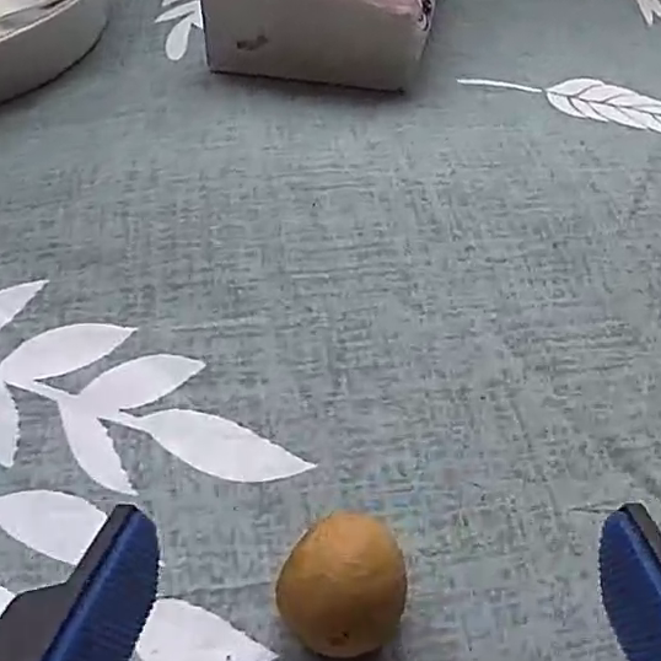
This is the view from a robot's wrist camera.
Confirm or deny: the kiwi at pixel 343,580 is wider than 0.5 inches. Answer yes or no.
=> Yes.
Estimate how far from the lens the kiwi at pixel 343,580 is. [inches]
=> Depth: 5.3 inches.
